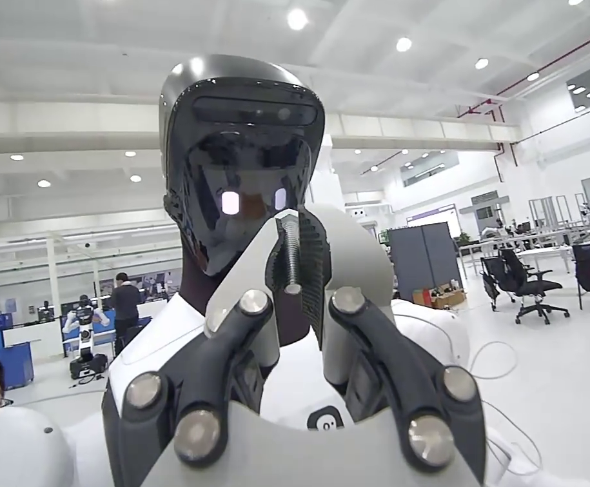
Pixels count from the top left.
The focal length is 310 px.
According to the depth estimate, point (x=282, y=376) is 28 centimeters from the camera.
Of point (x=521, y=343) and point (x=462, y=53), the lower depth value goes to point (x=521, y=343).
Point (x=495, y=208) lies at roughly 537 centimeters from the camera.
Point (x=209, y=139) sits 27 centimeters from the camera.
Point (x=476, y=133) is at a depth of 575 centimeters.
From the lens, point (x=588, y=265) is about 294 centimeters away.
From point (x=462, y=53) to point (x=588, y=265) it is 345 centimeters.
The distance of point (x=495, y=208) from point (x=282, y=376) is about 631 centimeters.
